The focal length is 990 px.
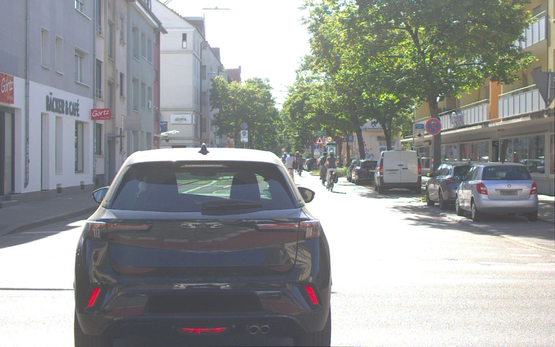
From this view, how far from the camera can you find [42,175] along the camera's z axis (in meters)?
32.1

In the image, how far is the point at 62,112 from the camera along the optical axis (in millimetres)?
34828

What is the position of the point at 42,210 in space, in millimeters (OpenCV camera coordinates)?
(-6401, 1115, 27247)

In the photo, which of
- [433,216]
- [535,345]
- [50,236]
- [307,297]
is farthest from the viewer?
[433,216]

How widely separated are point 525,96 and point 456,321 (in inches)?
1434

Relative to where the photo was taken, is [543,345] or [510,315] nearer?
[543,345]

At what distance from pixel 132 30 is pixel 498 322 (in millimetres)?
44860

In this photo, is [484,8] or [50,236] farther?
[484,8]

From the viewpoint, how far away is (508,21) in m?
35.1

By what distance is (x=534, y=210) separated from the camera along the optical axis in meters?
24.5

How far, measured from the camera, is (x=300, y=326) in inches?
255

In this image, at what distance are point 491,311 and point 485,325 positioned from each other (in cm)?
86

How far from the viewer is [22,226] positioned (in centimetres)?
2226

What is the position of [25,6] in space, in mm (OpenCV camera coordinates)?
(-7582, -4897, 29947)

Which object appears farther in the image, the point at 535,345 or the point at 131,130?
the point at 131,130

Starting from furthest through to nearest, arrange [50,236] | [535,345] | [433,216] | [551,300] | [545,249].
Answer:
1. [433,216]
2. [50,236]
3. [545,249]
4. [551,300]
5. [535,345]

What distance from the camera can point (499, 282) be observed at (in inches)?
469

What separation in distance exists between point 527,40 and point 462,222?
12.2 m

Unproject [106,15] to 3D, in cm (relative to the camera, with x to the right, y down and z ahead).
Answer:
(-767, -697, 4493)

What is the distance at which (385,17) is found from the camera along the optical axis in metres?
34.7

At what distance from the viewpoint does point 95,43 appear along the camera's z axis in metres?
41.0

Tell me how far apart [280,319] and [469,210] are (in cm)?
2142

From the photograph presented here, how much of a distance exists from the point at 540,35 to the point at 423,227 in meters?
21.0
